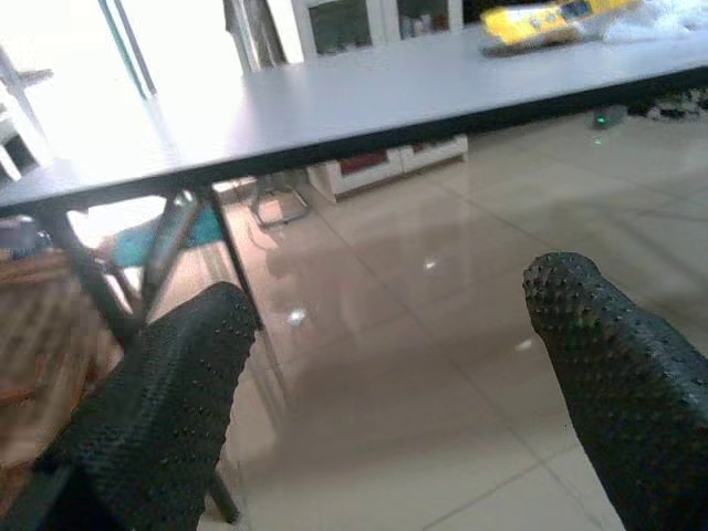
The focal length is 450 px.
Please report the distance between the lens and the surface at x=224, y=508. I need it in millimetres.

815 millimetres

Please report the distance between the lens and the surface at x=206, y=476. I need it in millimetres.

74 millimetres

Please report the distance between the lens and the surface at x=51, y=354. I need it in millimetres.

655 millimetres

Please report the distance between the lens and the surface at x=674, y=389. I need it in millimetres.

61 millimetres

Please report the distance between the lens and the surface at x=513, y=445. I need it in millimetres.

864 millimetres

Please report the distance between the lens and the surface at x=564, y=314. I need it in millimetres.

87 millimetres

